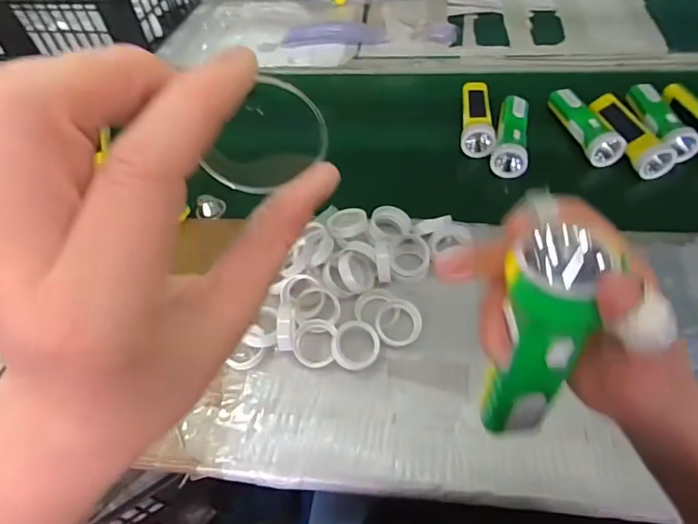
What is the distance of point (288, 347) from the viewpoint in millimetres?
519

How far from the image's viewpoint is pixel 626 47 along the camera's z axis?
84.3cm

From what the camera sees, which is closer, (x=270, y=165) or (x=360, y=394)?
(x=360, y=394)

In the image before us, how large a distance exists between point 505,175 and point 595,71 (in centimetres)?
28.8

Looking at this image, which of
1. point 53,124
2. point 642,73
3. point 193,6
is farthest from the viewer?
point 193,6

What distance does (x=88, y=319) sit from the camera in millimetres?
114

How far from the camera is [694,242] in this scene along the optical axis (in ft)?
1.877

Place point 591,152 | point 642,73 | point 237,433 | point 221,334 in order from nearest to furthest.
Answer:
point 221,334
point 237,433
point 591,152
point 642,73

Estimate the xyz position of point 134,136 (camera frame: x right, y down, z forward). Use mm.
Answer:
(-52, -31, 114)

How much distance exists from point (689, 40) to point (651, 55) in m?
0.260

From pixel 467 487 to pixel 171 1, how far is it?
1175 millimetres

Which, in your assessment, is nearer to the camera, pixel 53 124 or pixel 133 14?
pixel 53 124

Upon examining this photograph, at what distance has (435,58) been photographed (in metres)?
0.898

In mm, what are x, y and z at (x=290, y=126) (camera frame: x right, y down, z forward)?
(-114, -266, 904)

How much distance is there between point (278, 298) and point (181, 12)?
0.909 metres

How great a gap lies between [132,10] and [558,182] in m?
0.896

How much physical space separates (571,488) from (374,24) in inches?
37.06

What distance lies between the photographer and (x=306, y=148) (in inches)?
35.92

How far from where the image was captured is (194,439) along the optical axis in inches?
19.61

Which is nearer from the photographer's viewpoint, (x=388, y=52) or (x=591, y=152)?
(x=591, y=152)

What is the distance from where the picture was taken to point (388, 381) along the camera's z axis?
51.3 cm

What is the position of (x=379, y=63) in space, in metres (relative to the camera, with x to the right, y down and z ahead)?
(0.062, -0.400, 0.918)

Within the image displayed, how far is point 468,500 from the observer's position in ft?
1.464
